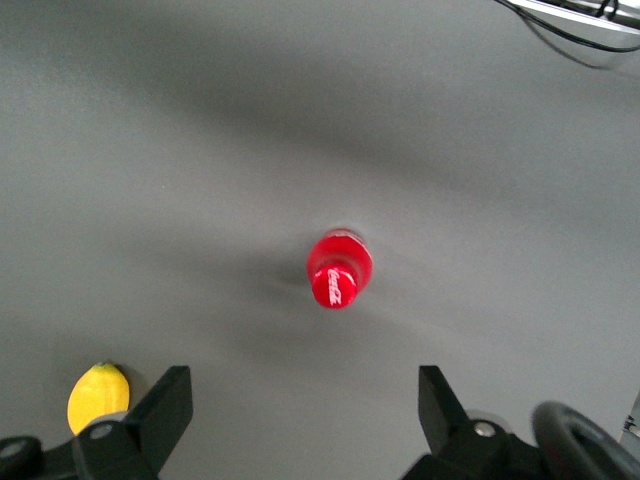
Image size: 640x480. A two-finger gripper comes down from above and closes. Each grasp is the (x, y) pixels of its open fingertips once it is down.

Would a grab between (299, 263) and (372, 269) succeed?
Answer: Yes

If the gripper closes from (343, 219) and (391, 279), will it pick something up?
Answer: No

